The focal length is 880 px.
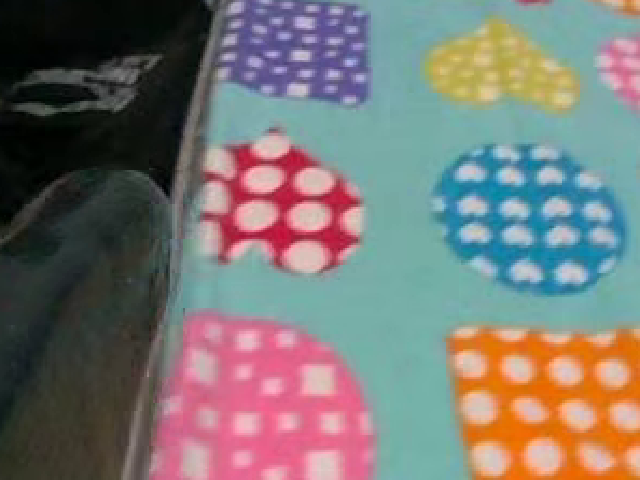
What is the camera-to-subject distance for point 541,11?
745 mm

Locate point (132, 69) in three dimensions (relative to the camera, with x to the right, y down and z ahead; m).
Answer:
(-0.194, -0.179, 0.922)

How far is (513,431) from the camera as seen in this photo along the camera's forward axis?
1.475ft

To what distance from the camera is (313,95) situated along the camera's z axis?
2.081 ft

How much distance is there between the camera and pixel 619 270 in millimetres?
535

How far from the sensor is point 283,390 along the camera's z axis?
0.460m

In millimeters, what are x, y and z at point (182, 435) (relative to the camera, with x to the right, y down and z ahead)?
(-64, 92, 430)

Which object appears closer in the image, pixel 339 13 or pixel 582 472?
pixel 582 472

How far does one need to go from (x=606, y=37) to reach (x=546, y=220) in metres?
0.253

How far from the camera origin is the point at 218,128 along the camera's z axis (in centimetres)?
59.3

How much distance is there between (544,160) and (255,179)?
0.669 ft

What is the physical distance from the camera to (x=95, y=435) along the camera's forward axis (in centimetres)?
8.2

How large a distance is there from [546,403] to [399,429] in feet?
0.268

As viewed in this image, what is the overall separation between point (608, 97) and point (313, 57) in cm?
23.4

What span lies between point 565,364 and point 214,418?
0.630 feet

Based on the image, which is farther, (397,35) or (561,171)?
(397,35)

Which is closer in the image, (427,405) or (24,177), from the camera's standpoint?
(427,405)

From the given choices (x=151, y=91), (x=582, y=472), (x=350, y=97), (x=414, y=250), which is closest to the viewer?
(x=582, y=472)

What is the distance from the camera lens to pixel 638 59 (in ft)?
2.323

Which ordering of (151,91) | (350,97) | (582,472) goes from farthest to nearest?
(151,91)
(350,97)
(582,472)

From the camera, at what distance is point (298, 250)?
527 millimetres

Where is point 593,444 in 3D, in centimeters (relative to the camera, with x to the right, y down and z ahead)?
(14.1, 10.5, 44.8)

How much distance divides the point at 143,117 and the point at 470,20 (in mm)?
343
